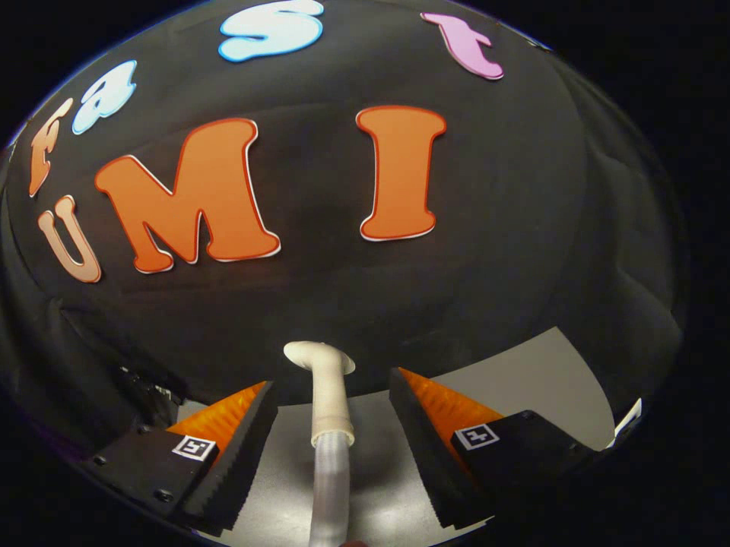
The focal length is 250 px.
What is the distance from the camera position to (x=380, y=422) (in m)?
0.21

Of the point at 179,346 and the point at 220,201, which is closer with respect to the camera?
the point at 220,201

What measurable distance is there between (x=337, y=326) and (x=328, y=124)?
514 mm

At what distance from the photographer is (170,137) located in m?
0.26

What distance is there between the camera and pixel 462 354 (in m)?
0.82

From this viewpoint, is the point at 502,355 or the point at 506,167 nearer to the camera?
the point at 502,355

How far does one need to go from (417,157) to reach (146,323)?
808mm

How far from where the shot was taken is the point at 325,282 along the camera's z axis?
536 millimetres

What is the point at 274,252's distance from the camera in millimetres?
462

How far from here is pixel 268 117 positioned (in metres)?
0.30

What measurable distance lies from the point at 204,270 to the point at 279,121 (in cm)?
36.6

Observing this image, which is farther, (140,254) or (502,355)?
(140,254)

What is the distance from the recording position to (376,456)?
17.1 centimetres

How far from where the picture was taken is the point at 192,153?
0.942 feet

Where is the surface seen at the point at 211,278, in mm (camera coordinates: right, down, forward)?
(-323, 9, 457)

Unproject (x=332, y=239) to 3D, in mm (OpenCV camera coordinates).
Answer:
(-62, -76, 481)

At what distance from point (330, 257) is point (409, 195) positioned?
214 millimetres

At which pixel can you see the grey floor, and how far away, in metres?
(524, 379), 0.245 metres
